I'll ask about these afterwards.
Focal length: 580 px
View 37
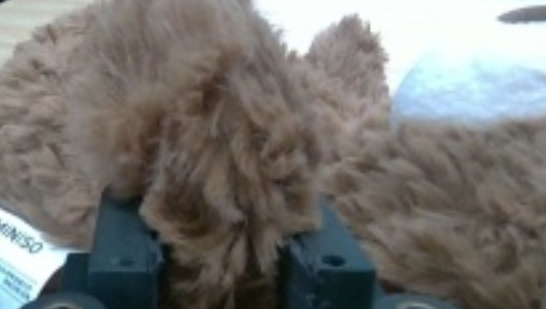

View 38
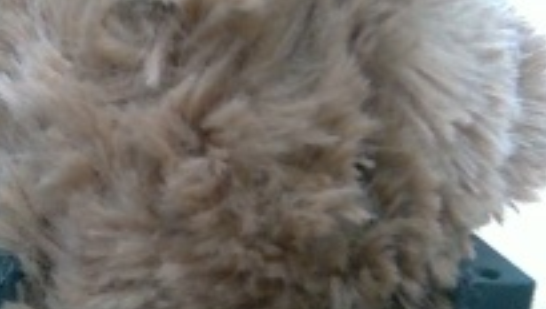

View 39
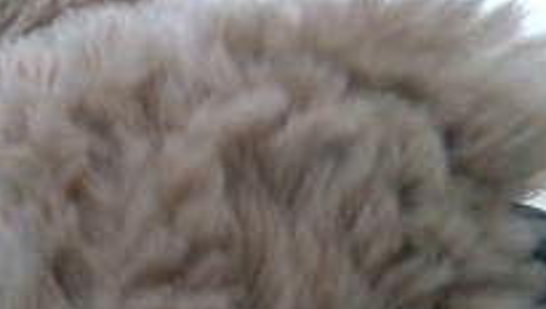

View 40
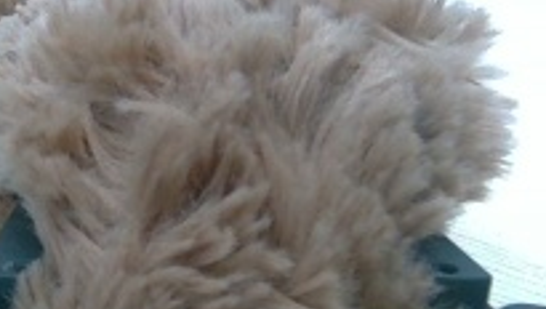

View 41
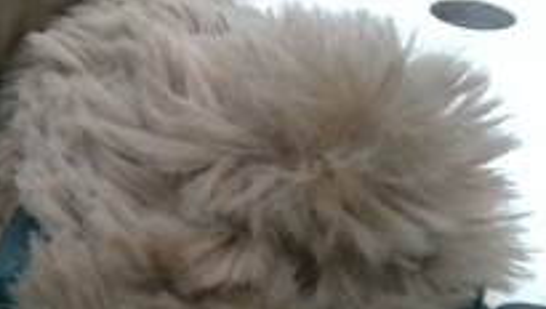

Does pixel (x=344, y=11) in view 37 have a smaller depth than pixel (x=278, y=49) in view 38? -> no
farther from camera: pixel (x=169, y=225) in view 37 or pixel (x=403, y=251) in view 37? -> pixel (x=403, y=251) in view 37
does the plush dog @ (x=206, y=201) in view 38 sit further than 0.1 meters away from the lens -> no
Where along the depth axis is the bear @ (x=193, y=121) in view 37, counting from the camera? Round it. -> 0.09 meters
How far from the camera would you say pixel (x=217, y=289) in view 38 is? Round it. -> 0.07 meters
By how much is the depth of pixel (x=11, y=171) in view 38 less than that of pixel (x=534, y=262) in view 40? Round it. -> 0.13 meters
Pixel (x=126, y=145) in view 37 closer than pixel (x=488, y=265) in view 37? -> yes
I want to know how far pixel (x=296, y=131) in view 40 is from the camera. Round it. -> 0.08 meters
